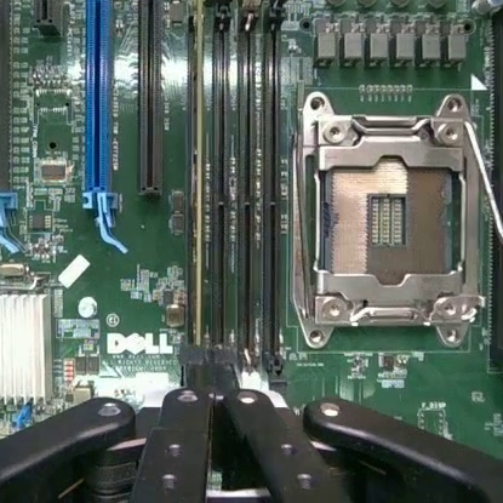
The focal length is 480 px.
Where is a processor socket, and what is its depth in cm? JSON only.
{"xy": [387, 184], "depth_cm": 19.1}
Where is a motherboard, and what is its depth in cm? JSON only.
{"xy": [139, 148], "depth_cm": 18.9}
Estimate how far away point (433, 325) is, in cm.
19.4
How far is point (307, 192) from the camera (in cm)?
19.1
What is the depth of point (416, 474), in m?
0.085
